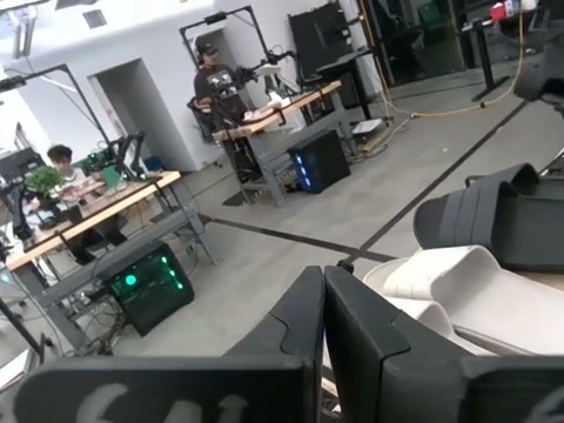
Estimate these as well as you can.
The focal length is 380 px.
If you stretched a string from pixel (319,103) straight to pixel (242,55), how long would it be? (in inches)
Roughly 49.0 in in a straight line.

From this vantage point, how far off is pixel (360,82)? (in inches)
The camera is 190.0 in from pixel (360,82).

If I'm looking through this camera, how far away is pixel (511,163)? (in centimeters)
Maybe 270.0 cm.

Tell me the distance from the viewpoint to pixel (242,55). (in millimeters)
Maybe 4475 mm.

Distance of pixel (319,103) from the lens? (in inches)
That's 154.0 in.

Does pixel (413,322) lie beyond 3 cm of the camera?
yes

